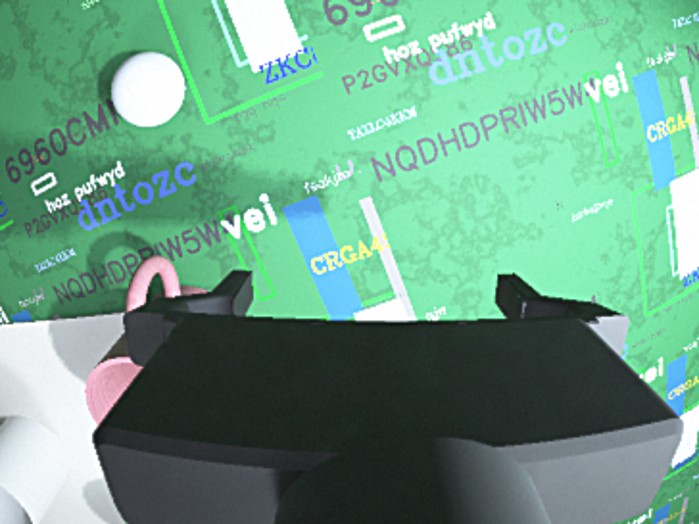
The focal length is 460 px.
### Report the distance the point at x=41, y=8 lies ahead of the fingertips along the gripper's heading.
111 mm in the pointing direction.

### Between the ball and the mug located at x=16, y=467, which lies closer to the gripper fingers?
Should be the ball.

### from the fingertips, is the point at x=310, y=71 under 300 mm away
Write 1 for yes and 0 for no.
1

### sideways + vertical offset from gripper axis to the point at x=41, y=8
216 mm left and 141 mm up should do it.

